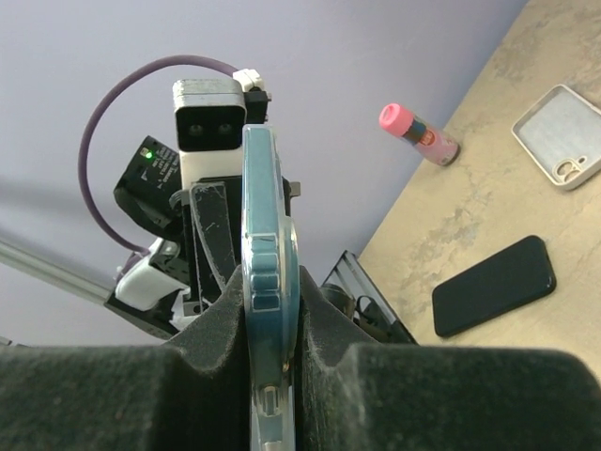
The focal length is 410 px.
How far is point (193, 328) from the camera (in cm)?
8.9
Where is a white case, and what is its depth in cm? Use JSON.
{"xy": [570, 136], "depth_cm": 44.4}
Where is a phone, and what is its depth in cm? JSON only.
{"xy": [512, 279], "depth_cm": 41.9}
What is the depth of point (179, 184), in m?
0.323
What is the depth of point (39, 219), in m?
0.734
